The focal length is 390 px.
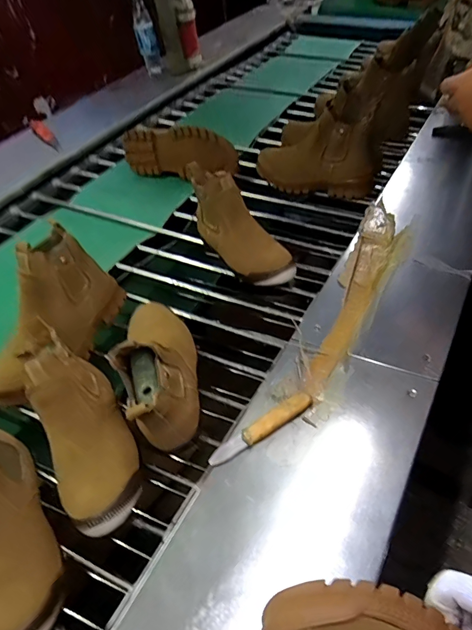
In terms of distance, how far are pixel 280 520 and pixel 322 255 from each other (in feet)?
1.92

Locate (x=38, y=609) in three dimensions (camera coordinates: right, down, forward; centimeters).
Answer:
(-20.9, 31.5, 38.9)

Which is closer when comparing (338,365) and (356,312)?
(338,365)

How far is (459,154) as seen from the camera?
114.5cm

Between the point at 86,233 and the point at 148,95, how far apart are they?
0.70 metres

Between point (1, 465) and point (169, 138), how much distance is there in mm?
842

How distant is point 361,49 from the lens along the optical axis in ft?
5.69

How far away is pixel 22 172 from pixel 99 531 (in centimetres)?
105.0

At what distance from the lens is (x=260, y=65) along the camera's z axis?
5.795 feet

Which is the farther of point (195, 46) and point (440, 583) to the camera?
point (195, 46)

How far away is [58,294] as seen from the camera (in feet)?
2.32

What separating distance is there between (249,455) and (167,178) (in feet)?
2.77

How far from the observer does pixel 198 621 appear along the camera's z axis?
1.153ft

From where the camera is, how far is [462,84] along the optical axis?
64.0 centimetres

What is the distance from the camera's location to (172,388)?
0.54 metres

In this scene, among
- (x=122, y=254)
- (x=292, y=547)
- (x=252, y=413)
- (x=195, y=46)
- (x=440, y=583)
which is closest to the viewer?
(x=440, y=583)

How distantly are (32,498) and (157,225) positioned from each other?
0.67 m

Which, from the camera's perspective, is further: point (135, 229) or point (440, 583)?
point (135, 229)

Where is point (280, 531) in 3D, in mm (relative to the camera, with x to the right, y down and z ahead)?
(51, 252, 405)

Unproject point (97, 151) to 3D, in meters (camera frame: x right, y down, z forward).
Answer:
(-0.353, -0.402, 1.308)

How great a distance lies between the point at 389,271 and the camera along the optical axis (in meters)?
0.71

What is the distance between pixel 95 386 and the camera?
581 millimetres

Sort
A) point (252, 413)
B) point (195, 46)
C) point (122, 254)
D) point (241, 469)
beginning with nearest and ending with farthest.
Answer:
point (241, 469)
point (252, 413)
point (122, 254)
point (195, 46)
